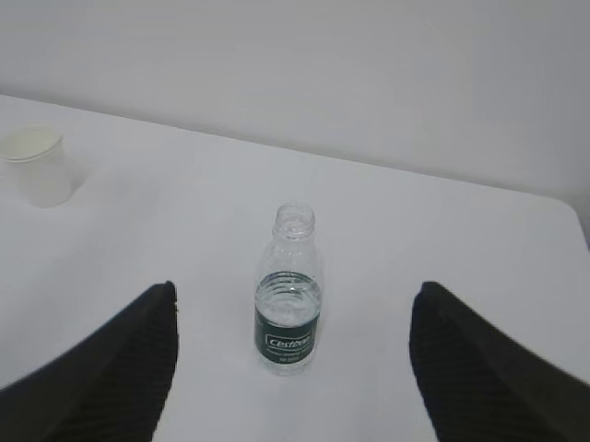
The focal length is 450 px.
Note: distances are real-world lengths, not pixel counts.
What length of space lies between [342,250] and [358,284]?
5.2 centimetres

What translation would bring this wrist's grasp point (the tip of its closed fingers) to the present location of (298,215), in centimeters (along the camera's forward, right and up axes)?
(21.7, 0.2, 1.7)

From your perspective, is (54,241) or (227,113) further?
(227,113)

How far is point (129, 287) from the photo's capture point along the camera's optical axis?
0.49 m

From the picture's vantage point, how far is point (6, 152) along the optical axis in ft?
1.77

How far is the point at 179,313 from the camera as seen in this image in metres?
0.47

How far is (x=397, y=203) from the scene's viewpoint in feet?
2.05

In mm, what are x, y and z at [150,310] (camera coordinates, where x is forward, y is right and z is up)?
(100, -32, -23)

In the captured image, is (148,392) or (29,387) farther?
(148,392)

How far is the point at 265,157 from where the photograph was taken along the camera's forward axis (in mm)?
693

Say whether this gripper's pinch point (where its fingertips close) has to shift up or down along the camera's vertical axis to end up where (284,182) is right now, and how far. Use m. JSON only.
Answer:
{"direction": "up", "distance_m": 0.056}

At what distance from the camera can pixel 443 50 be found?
57.8cm

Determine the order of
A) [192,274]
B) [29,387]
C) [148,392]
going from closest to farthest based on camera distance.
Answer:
[29,387], [148,392], [192,274]

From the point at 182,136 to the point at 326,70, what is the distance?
25.5 cm

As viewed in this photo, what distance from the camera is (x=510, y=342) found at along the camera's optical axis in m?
0.09

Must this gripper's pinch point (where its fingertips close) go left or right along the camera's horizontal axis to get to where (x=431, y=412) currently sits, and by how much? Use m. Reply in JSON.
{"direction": "right", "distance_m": 0.033}

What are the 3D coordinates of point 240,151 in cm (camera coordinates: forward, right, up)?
(70.0, -8.8, 8.2)

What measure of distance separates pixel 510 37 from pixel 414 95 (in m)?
0.13

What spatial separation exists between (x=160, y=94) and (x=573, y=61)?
1.914 ft

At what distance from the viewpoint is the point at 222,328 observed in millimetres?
457

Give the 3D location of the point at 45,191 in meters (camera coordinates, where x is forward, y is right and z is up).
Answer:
(0.562, -0.310, 0.016)

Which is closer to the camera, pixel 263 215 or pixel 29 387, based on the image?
pixel 29 387

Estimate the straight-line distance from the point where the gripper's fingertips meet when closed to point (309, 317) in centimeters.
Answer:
25.9

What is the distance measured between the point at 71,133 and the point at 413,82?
52.2 cm

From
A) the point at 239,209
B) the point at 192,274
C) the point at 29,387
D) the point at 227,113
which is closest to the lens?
the point at 29,387

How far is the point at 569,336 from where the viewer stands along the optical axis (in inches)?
18.57

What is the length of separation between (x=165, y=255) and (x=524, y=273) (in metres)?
0.42
